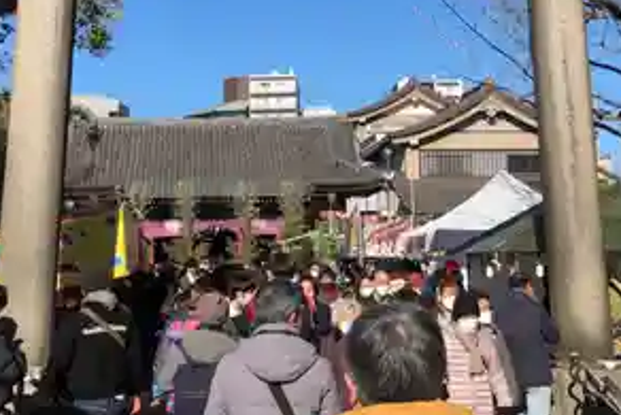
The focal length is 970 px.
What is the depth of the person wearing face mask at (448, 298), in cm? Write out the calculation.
Edge pixels: (454, 279), (440, 323)
Physical span: about 34.3 cm
Span in the image = sqrt((454 - 440)^2 + (323 - 279)^2) = 46 px
Distance from the camera = focal length * physical span / span in the image = 970 * 34.3 / 46 = 723.3 cm
